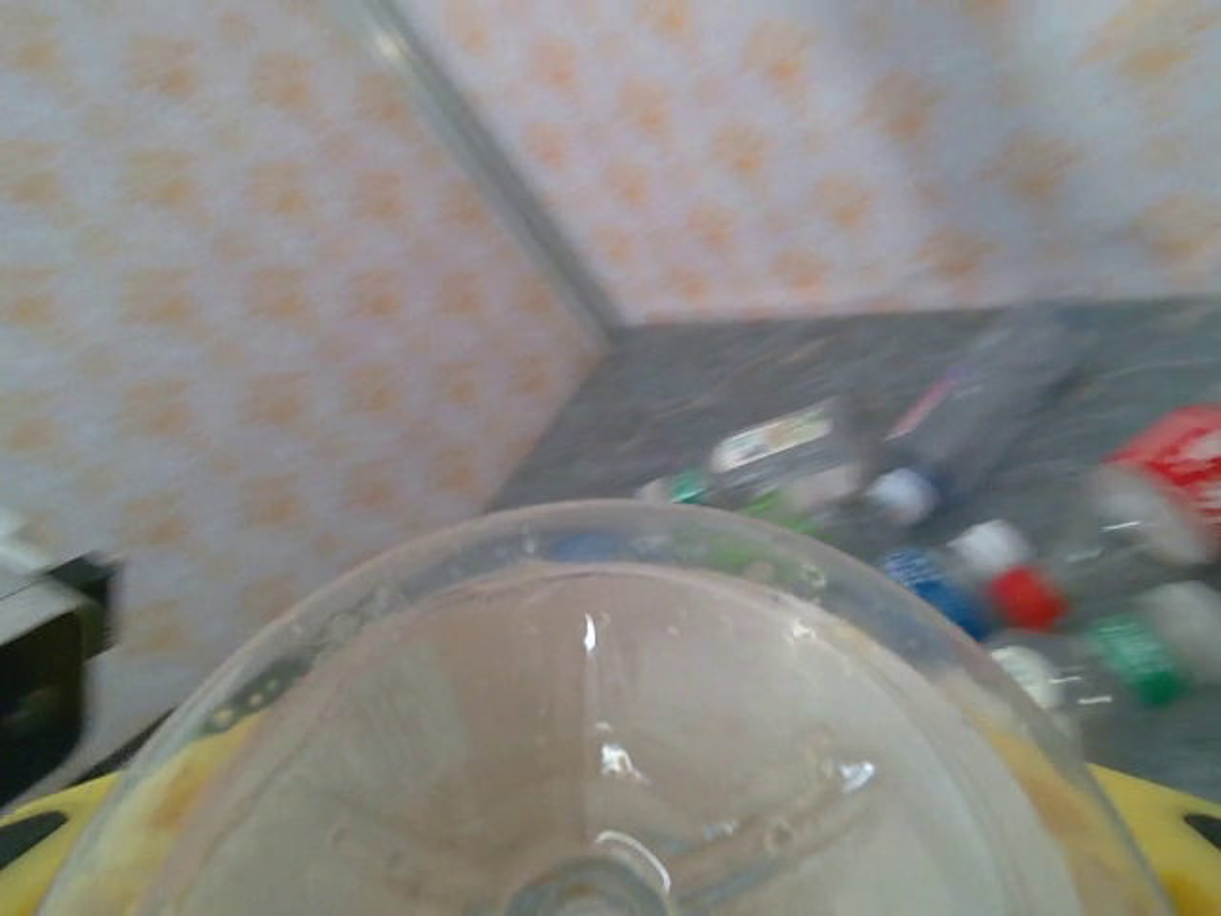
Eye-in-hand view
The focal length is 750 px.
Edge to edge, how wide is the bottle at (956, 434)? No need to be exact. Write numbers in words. Fifty-eight millimetres
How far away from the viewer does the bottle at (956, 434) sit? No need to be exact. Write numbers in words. Four hundred thirty-nine millimetres
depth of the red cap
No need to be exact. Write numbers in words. Three hundred fifty millimetres
